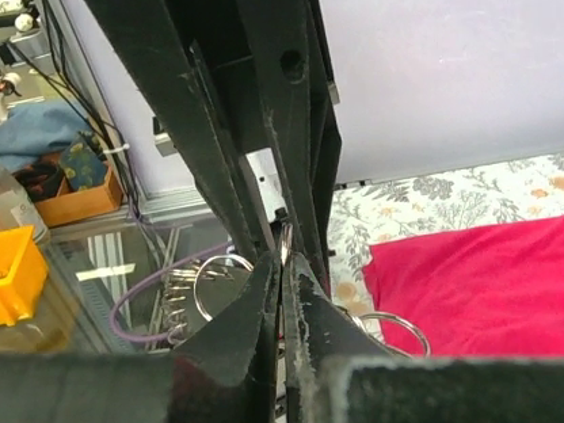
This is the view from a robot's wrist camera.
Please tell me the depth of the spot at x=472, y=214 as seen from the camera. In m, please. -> 0.716
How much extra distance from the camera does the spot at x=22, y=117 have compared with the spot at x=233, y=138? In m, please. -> 0.839
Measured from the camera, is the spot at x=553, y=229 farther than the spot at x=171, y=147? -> Yes.
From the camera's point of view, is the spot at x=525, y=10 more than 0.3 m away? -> Yes.
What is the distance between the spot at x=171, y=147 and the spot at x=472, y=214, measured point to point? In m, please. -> 0.576
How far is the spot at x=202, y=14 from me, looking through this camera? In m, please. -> 0.162
